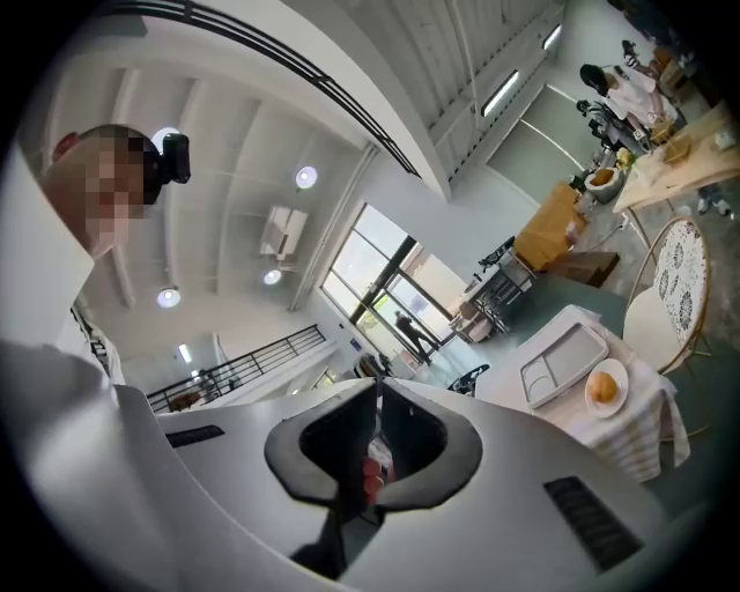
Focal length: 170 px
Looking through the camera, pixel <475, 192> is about 3.08 m away.
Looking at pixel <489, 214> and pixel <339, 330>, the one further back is pixel <339, 330>.
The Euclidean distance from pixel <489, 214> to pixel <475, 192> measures 0.55 m.
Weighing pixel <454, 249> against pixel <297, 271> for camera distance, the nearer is pixel <454, 249>.
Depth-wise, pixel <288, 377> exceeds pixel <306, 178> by 1.06 m.
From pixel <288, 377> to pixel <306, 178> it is 4.96 m.
